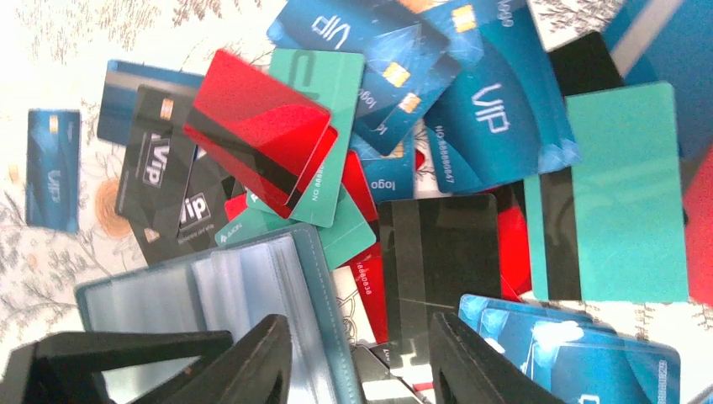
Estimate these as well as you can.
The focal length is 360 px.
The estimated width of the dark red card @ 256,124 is 5.7 cm.
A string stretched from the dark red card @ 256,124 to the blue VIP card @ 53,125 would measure 17.3 cm.
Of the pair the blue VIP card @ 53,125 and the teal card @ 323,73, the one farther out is the blue VIP card.
